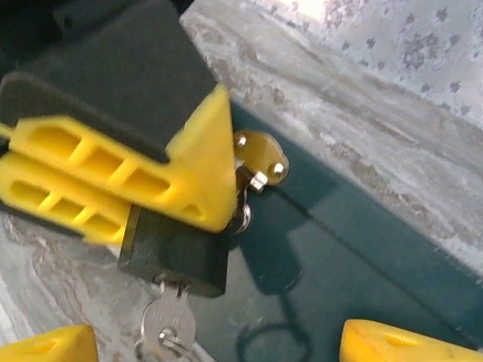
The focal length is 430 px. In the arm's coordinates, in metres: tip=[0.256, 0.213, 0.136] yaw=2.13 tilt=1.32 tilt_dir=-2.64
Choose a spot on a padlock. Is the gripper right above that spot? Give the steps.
Padlock: pixel (175, 247)
Going straight down, the gripper lands: below the picture
Error right in the picture ≈ -0.011 m
Error up in the picture ≈ 0.030 m
Picture right, in the arm's axes = (cos(yaw), sin(yaw)) = (cos(2.13), sin(2.13)) = (-0.531, 0.848)
Picture up, in the arm's axes = (-sin(yaw), cos(yaw)) = (-0.848, -0.531)
Move = error right × picture right + error up × picture up = -0.011 × (-0.531, 0.848) + 0.030 × (-0.848, -0.531) = (-0.020, -0.025) m
Target = tip + move = (0.256, 0.213) + (-0.020, -0.025) = (0.236, 0.188) m
Length of the move = √((-0.020)² + (-0.025)²) = 0.032 m
Lined up (within 0.02 m)? 0.032 ≥ 0.02, so no
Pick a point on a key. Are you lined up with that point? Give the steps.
Key: pixel (166, 302)
Going straight down, the gripper lands: below the picture
Error right in the picture ≈ -0.010 m
Error up in the picture ≈ 0.019 m
Picture right, in the arm's axes = (cos(yaw), sin(yaw)) = (cos(2.13), sin(2.13)) = (-0.531, 0.848)
Picture up, in the arm's axes = (-sin(yaw), cos(yaw)) = (-0.848, -0.531)
Move = error right × picture right + error up × picture up = -0.010 × (-0.531, 0.848) + 0.019 × (-0.848, -0.531) = (-0.011, -0.019) m
Target = tip + move = (0.256, 0.213) + (-0.011, -0.019) = (0.245, 0.194) m
Length of the move = √((-0.011)² + (-0.019)²) = 0.022 m
Lined up (within 0.02 m)? 0.022 ≥ 0.02, so no
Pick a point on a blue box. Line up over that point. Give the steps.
Blue box: pixel (358, 258)
Going straight down, the gripper lands: below the picture
Error right in the picture ≈ 0.042 m
Error up in the picture ≈ 0.033 m
Picture right, in the arm's axes = (cos(yaw), sin(yaw)) = (cos(2.13), sin(2.13)) = (-0.531, 0.848)
Picture up, in the arm's axes = (-sin(yaw), cos(yaw)) = (-0.848, -0.531)
Move = error right × picture right + error up × picture up = 0.042 × (-0.531, 0.848) + 0.033 × (-0.848, -0.531) = (-0.050, 0.018) m
Target = tip + move = (0.256, 0.213) + (-0.050, 0.018) = (0.206, 0.231) m
Length of the move = √((-0.050)² + 0.018²) = 0.053 m
Lined up to begin with (within 0.02 m)? 0.053 ≥ 0.02, so no
